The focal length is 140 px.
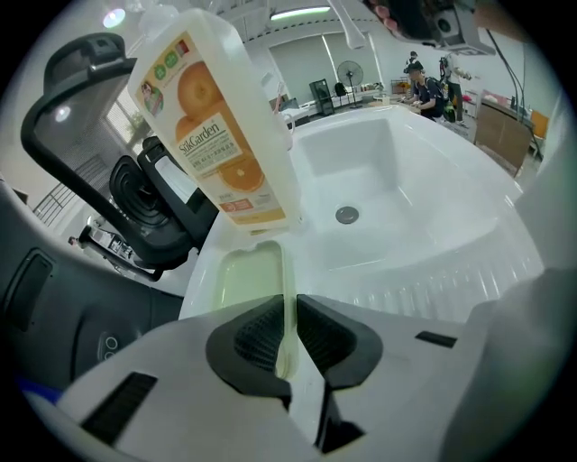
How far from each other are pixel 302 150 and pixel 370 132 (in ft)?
0.673

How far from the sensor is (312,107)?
356.6 centimetres

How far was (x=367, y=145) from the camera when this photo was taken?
33.4 cm

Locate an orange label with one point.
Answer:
(211, 117)

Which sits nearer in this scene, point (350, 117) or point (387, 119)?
point (387, 119)

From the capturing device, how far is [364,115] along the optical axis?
30.6 centimetres

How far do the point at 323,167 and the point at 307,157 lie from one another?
0.192ft

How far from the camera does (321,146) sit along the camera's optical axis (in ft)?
1.176

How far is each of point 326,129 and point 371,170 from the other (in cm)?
18.5

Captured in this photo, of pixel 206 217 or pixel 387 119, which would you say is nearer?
pixel 387 119

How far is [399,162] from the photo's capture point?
29.0cm

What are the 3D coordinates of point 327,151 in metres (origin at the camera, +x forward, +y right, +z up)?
(0.366, 0.115, 0.237)

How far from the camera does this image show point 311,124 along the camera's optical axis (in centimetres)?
37.6

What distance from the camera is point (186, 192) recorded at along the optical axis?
15.47 inches

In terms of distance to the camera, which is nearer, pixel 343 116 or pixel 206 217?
pixel 343 116

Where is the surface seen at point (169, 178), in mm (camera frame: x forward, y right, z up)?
(337, -379, 166)

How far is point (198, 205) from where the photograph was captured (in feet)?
1.448

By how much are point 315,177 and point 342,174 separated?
3.34 inches
